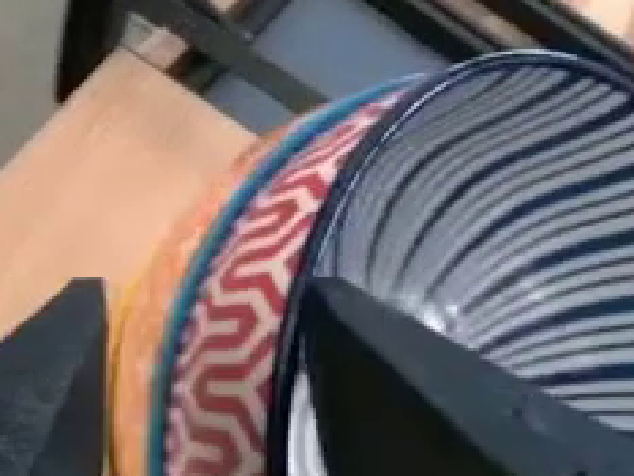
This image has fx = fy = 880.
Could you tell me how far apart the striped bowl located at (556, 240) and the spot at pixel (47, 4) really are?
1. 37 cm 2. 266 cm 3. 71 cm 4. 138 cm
4
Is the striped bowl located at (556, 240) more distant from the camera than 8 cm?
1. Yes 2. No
1
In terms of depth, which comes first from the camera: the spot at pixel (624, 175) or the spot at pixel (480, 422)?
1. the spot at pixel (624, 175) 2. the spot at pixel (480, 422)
2
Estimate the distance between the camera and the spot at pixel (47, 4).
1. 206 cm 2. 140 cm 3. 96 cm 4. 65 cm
2
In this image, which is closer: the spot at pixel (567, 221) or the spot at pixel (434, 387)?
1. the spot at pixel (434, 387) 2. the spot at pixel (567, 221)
1
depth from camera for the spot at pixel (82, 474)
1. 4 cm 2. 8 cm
2
